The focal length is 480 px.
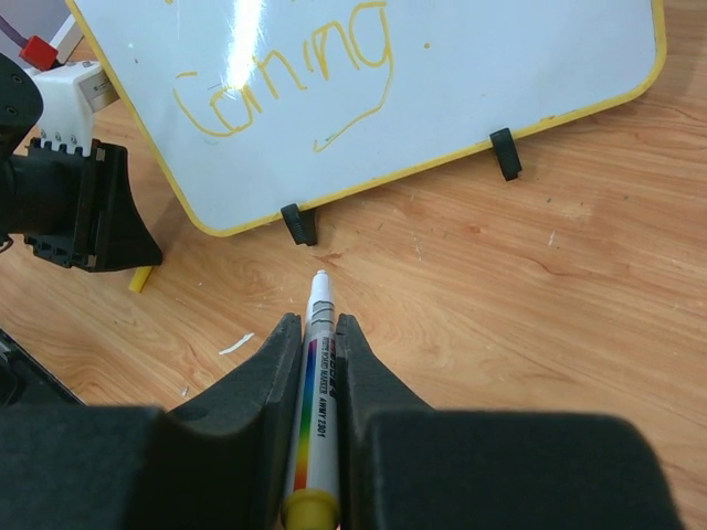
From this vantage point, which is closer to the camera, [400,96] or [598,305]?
[598,305]

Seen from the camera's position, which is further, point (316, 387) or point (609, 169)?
point (609, 169)

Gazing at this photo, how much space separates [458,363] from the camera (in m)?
0.305

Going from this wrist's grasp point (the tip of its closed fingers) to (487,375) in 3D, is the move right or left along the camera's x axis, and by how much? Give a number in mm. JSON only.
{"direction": "right", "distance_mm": 93}

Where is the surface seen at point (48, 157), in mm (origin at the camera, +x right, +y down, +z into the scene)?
(-226, -80, 343)

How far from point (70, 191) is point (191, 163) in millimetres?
90

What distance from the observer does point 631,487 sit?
32 mm

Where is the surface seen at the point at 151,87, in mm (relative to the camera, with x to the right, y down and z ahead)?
(-145, -127, 334)

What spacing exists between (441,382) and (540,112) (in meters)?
0.188

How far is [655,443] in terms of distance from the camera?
25.1cm

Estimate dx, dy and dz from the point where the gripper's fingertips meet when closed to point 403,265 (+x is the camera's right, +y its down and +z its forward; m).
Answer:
(0.046, -0.018, 0.197)

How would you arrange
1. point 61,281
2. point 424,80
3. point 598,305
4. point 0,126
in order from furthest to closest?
point 61,281, point 424,80, point 598,305, point 0,126

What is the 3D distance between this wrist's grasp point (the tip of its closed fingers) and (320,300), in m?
0.011

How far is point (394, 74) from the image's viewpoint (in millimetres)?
311

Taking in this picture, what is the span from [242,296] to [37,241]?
16.3 cm

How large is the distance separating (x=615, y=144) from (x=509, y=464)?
346mm

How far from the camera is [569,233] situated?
0.310m

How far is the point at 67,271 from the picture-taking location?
19.17 inches

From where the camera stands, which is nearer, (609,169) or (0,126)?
(0,126)

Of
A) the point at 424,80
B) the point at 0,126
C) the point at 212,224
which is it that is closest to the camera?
the point at 0,126

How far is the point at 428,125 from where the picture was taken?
1.063ft

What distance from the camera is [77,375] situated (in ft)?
1.396

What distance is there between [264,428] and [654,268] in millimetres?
286

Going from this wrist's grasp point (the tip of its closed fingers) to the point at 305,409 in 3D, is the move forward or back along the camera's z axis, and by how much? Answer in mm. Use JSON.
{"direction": "back", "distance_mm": 50}

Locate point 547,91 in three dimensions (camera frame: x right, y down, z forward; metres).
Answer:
(0.124, -0.111, 0.305)

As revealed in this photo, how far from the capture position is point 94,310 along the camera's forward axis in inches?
17.75
